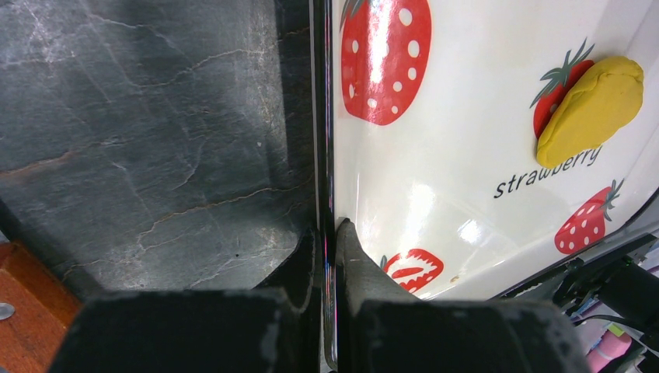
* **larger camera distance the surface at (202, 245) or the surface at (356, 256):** the surface at (202, 245)
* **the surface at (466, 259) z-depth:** 0.233 m
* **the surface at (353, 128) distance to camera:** 0.131 m
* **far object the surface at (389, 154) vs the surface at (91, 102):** the surface at (389, 154)
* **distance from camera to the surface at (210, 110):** 0.104 m
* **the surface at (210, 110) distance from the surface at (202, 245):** 0.054 m
